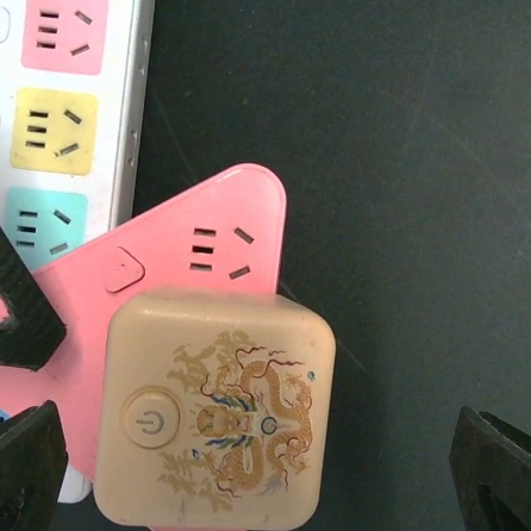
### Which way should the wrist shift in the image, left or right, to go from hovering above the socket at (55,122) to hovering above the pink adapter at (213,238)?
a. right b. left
a

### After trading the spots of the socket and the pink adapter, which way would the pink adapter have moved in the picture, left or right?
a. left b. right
a

